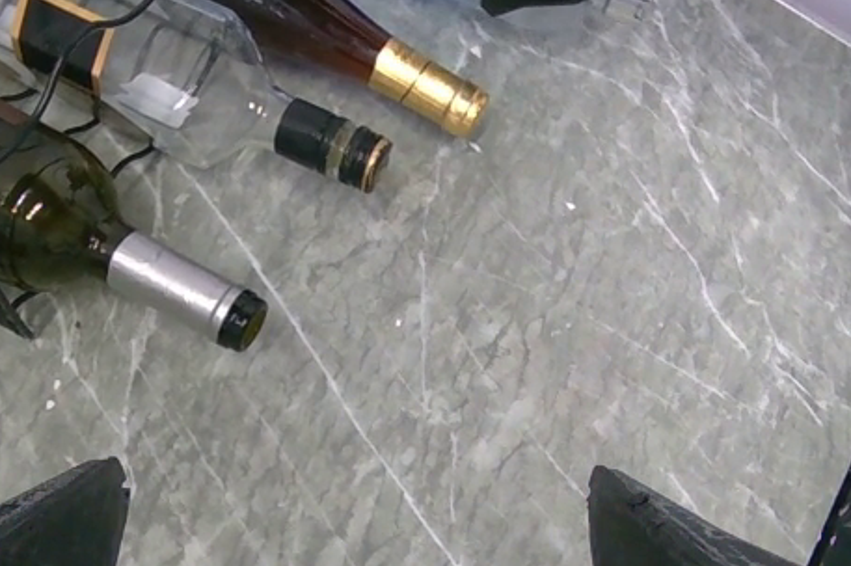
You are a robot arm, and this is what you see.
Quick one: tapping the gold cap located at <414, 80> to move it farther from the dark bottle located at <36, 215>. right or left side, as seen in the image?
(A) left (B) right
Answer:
A
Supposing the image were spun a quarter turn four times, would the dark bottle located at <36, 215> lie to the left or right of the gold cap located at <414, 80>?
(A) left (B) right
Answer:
A
